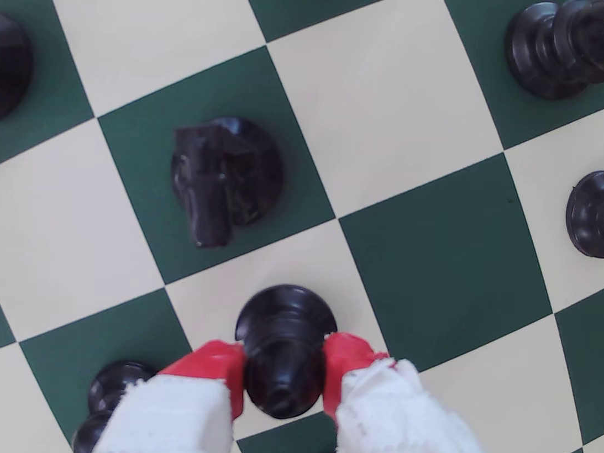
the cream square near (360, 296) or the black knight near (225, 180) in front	The black knight
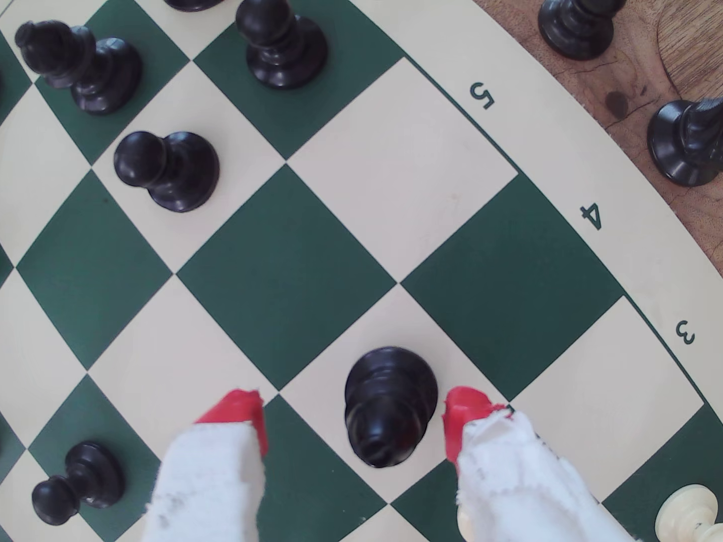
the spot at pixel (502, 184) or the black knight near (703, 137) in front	The black knight near (703, 137)
